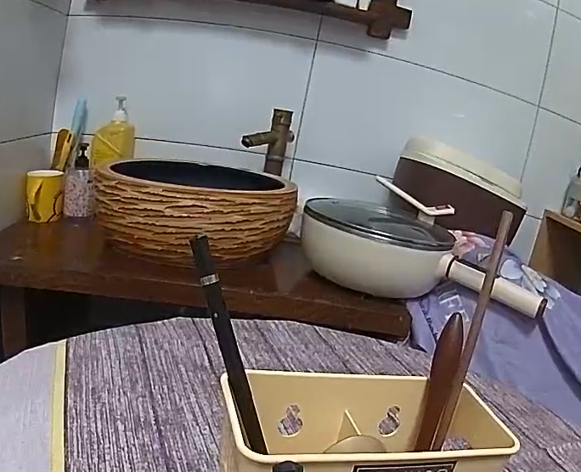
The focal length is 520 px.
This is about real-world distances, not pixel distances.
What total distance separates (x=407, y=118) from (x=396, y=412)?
105.2 centimetres

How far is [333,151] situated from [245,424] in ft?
3.47

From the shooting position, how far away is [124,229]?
0.84m

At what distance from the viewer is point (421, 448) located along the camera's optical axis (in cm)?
27.1

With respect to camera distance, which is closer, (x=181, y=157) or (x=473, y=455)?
(x=473, y=455)

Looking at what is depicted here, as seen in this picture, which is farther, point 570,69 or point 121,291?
point 570,69

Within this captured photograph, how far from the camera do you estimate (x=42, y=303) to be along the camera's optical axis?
85.5cm

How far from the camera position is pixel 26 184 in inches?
40.51

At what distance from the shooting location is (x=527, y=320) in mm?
803

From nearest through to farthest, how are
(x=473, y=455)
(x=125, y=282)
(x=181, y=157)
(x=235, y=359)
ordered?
(x=473, y=455) → (x=235, y=359) → (x=125, y=282) → (x=181, y=157)

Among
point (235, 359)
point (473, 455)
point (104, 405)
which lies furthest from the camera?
point (104, 405)

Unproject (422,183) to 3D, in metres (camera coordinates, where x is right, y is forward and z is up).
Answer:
(0.267, 1.046, 0.114)

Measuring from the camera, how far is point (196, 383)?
1.665 ft

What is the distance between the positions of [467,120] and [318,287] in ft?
2.15

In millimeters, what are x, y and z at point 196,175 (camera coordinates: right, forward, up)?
(-199, 1112, 135)

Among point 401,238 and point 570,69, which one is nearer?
point 401,238

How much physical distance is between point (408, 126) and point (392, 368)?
2.518 feet

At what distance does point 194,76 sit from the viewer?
116.7 centimetres

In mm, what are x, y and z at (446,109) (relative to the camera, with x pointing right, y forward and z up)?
(377, 1232, 328)

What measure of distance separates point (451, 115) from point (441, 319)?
1.967 ft

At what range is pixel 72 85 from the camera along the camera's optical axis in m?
1.14

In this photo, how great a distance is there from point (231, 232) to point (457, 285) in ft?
1.30

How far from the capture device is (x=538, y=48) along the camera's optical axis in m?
1.20
